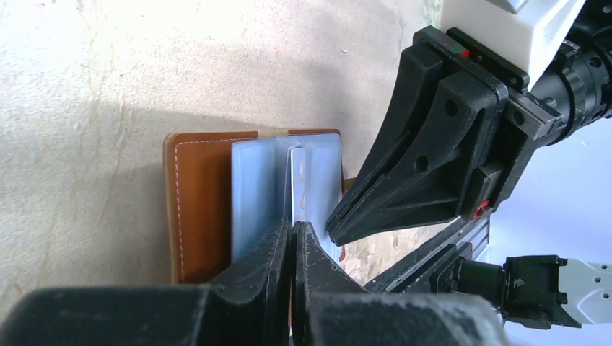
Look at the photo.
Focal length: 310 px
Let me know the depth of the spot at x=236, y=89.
About 6.6 in.

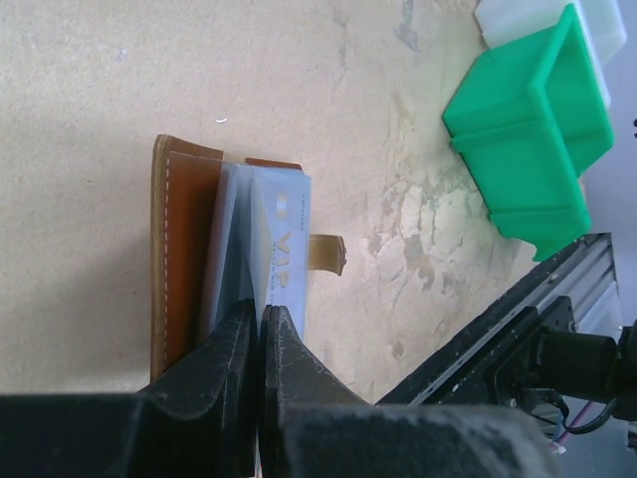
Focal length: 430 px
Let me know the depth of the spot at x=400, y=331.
About 12.7 in.

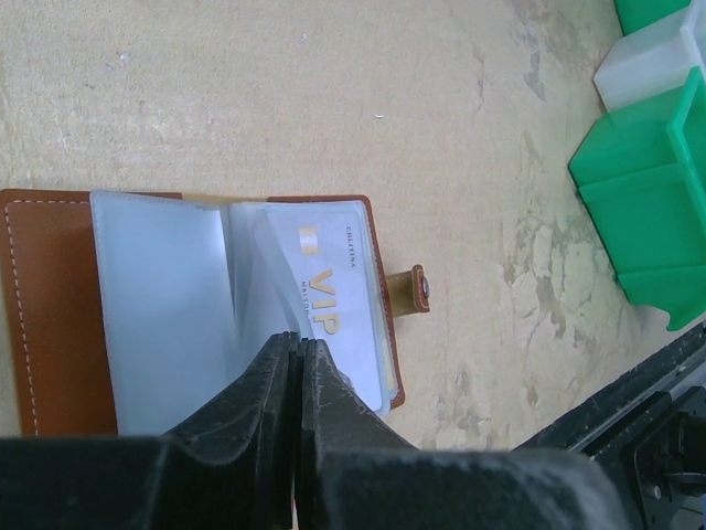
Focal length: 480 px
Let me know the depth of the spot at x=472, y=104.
About 12.7 in.

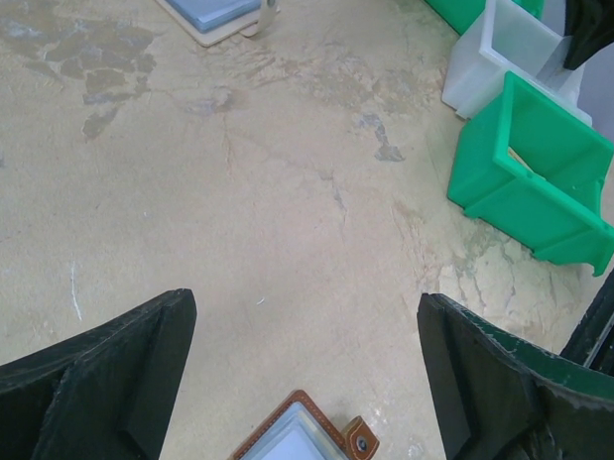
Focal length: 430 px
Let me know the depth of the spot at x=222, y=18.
About 15.0 in.

